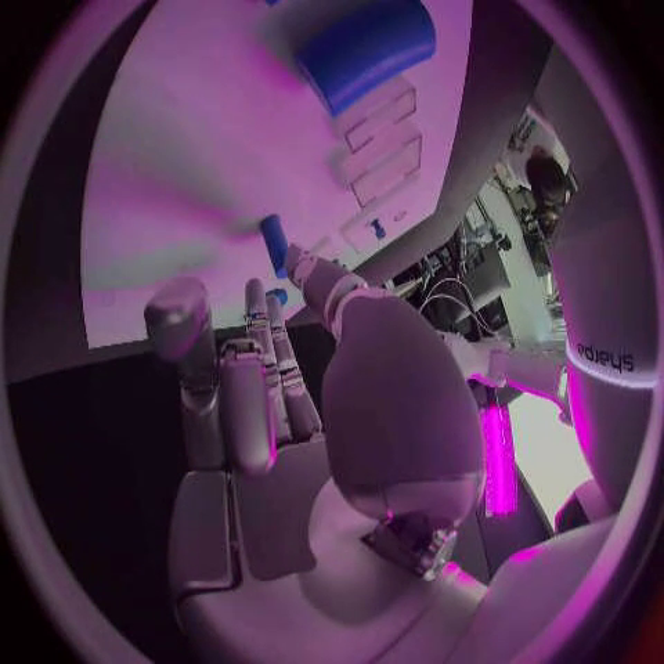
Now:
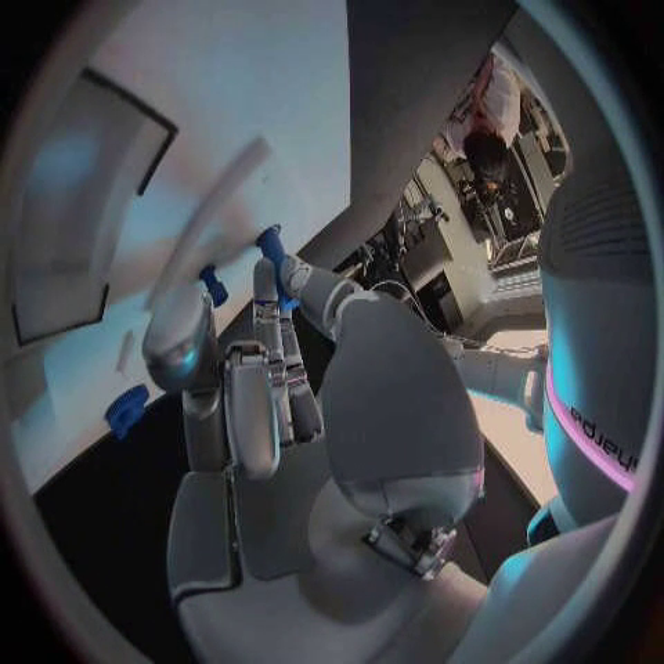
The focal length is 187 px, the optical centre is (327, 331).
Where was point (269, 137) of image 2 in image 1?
[419, 171]
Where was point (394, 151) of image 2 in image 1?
[463, 181]
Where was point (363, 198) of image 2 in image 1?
[440, 208]
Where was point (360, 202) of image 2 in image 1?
[438, 212]
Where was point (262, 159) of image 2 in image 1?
[414, 178]
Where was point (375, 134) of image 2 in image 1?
[454, 172]
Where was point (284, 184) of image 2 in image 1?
[414, 191]
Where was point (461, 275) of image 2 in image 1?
[518, 306]
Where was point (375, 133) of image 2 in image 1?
[454, 172]
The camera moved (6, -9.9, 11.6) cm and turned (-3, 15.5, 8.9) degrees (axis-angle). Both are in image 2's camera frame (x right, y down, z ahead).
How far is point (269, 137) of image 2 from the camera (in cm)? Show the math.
Match in image 1: (419, 171)
Lens distortion: too large to triangulate
Depth ≈ 6.6 cm
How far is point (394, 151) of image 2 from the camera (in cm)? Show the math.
Match in image 1: (463, 181)
Lens distortion: too large to triangulate
Depth ≈ 16.5 cm
